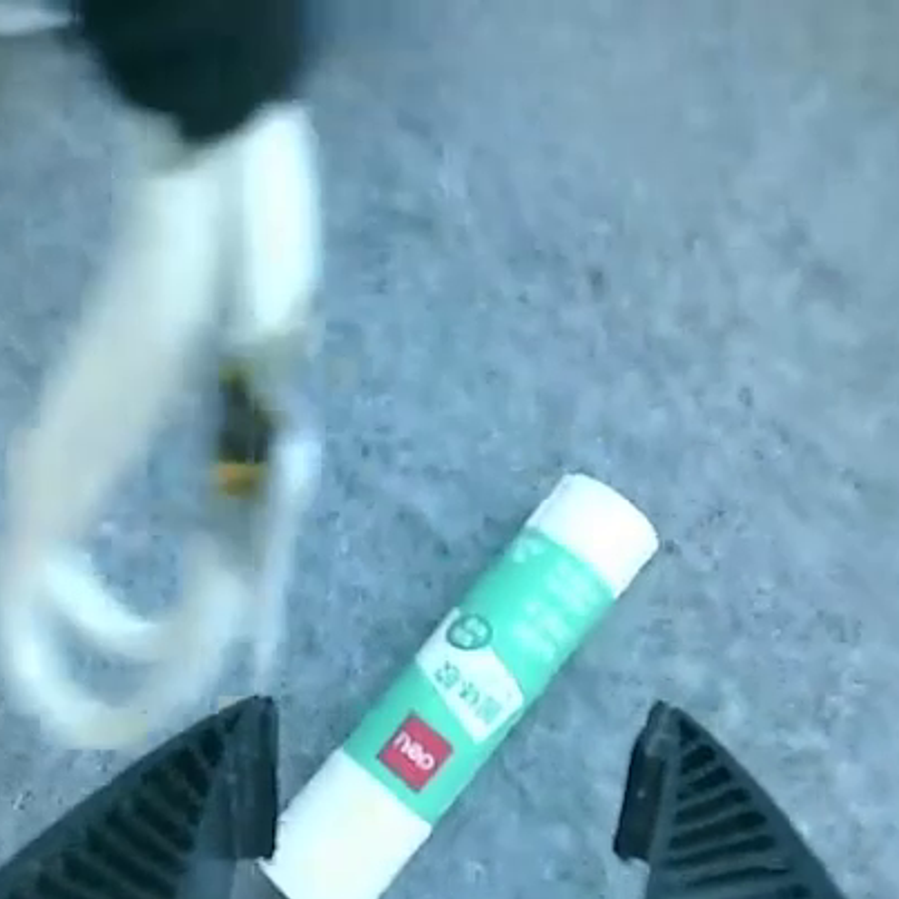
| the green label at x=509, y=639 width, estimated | 19 mm |
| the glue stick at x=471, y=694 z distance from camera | 157 mm |
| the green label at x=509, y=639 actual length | 47 mm |
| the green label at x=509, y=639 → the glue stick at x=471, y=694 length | 11 mm |
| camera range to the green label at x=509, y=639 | 159 mm |
